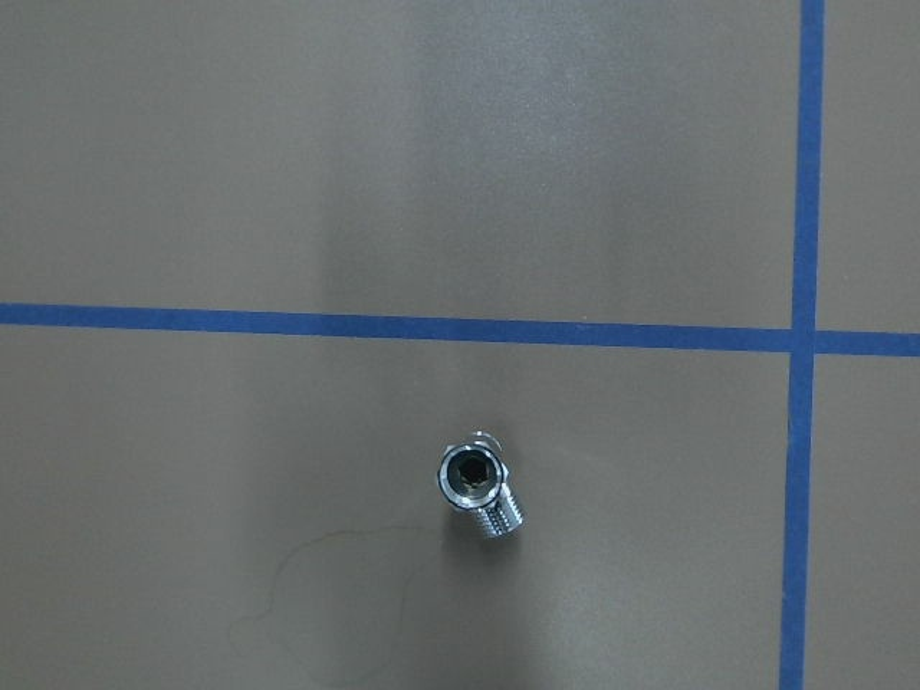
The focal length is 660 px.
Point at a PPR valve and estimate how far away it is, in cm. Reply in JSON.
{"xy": [475, 475], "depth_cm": 25.8}
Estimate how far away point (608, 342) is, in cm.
29.5
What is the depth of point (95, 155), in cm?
31.5
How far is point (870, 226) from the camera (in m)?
0.287
